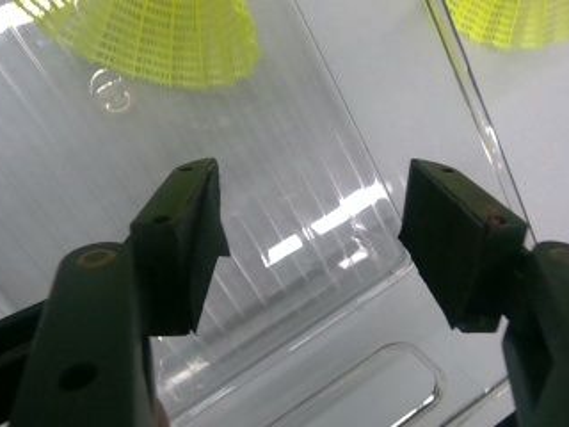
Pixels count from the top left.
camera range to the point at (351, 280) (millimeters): 176
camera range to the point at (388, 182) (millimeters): 172
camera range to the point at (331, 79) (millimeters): 157
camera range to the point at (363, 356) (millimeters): 185
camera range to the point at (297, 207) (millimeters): 164
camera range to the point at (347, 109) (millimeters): 161
